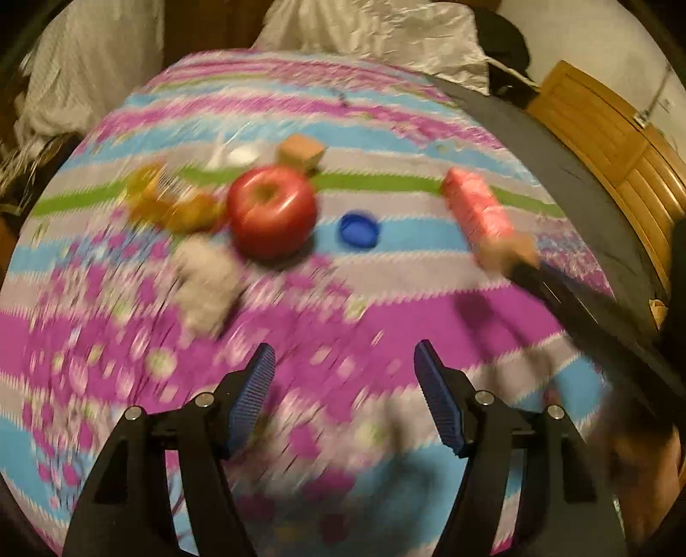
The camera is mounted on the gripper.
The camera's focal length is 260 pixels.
<question>In terms of depth, which comes first from the camera: the blue bottle cap near column 359, row 229 or the red apple near column 272, row 212? Answer in a sentence.</question>
<answer>It's the red apple.</answer>
<question>Is the yellow wrapper near column 172, row 202 out past 10 inches from the camera?</question>
<answer>No.</answer>
<question>Need depth of the pink carton near column 476, row 210 from the camera. Tell me briefly.</question>
<answer>Roughly 10 inches from the viewpoint.</answer>
<question>How far into the scene is the flowered bedspread near column 386, row 326, counting from the camera? Answer in a sentence.</question>
<answer>The depth is 8 inches.</answer>
<question>What's the range from the camera to the crumpled grey paper wad near column 206, row 287? Answer in a sentence.</question>
<answer>It's about 6 inches away.</answer>
<question>What distance is there between the surface at column 329, row 348 and the flowered bedspread near column 386, row 326? Answer in a sentence.</question>
<answer>That's roughly 2 inches.</answer>
<question>Depth of the surface at column 134, row 345 from the viewer? Answer in a sentence.</question>
<answer>It's roughly 5 inches from the lens.</answer>
